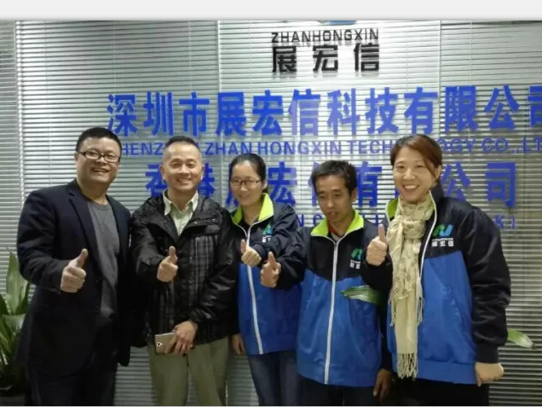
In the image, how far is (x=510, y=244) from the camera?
236 cm

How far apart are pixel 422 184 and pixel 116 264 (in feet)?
4.55

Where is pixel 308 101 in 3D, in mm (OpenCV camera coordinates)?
(167, -459, 2416)

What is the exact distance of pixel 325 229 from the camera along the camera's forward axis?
2341 millimetres

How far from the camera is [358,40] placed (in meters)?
2.37

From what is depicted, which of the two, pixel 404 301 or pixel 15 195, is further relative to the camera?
pixel 15 195

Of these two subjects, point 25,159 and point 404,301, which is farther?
point 25,159

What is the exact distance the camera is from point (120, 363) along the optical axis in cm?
255

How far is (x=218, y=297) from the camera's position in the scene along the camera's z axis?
94.0 inches

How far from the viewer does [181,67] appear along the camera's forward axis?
8.19ft

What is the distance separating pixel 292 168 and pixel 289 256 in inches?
15.6

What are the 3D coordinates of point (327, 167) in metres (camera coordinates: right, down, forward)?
(0.25, -0.16, 2.37)

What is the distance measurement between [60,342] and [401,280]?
1516 millimetres

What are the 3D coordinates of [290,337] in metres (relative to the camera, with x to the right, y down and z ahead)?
(0.09, 0.60, 2.41)

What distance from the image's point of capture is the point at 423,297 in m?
2.19

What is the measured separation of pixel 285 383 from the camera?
245 cm

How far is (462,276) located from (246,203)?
3.17ft

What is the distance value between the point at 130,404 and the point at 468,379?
155 centimetres

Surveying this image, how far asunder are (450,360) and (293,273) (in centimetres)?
74

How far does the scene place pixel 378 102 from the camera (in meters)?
2.37
